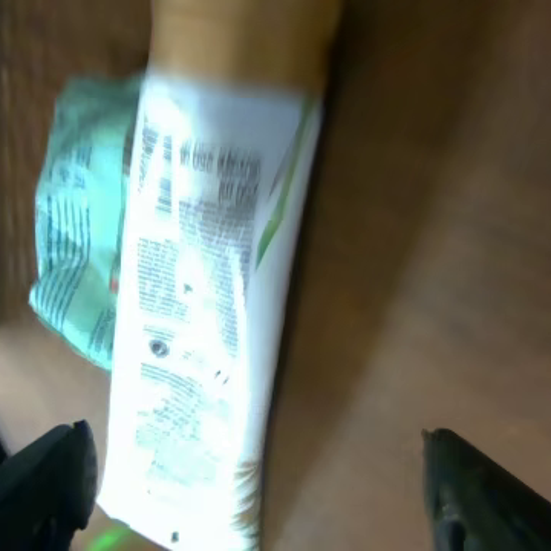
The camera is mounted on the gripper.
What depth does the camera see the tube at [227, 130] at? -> 5.0 inches
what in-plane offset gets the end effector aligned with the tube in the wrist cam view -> left: 0.2 inches, up: 2.0 inches
